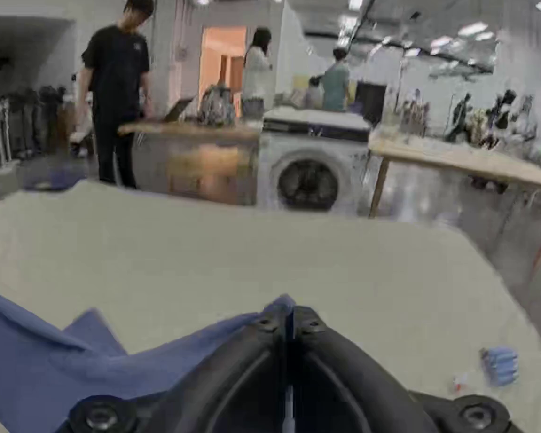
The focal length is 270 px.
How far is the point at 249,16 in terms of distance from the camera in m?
5.087

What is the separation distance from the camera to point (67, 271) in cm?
59.4

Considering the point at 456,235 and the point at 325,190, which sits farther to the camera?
the point at 325,190

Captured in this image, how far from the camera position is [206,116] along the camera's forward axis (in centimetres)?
163.0

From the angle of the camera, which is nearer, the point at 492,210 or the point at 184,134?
the point at 184,134

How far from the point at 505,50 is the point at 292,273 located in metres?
7.151

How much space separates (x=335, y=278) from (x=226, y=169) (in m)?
1.316

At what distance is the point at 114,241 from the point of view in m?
0.748

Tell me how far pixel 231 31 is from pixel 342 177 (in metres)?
5.945

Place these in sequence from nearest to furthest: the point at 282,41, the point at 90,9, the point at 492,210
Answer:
the point at 492,210, the point at 90,9, the point at 282,41

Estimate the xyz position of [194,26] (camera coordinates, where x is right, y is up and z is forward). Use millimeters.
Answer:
(-1981, 4673, 5369)

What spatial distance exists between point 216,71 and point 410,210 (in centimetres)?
568.2

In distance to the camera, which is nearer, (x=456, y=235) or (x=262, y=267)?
(x=262, y=267)

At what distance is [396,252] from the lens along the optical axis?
0.791m

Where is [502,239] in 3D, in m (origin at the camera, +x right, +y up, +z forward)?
(2.260, -0.287, 1.967)

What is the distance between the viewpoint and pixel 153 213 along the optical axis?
93.6cm

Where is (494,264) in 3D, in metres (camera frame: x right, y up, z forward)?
(1.802, -0.439, 1.646)

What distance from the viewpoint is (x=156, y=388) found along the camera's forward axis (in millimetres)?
372

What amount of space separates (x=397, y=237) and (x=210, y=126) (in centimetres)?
129.5

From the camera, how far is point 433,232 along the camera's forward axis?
898 millimetres

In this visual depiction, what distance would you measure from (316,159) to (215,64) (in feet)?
19.301

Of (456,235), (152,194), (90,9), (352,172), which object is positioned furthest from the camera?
(90,9)

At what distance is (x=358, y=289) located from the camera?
644mm
